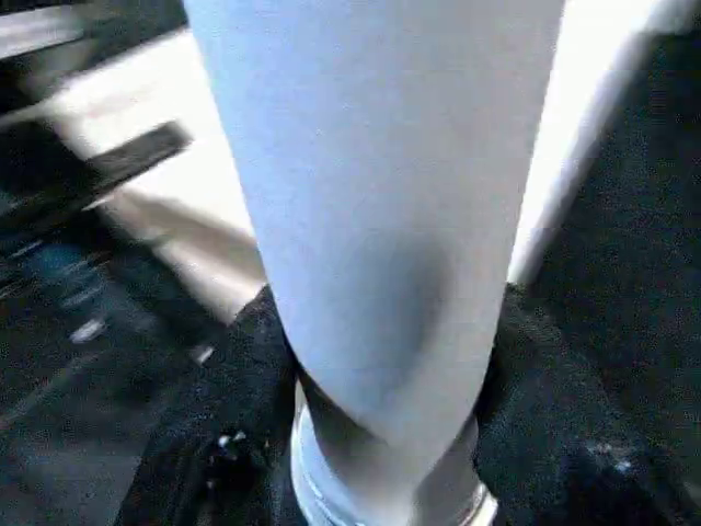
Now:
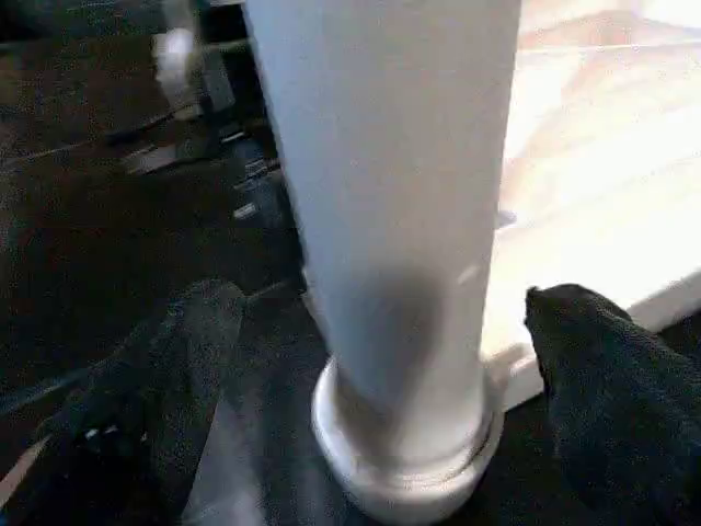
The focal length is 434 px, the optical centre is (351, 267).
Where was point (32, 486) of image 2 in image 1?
on the gripper
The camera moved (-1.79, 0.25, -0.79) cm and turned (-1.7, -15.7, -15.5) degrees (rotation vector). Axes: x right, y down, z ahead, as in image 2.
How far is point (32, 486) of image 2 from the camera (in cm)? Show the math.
Same point in image 1: it moves with the camera, so can't triangulate
Depth ~ 5.3 cm
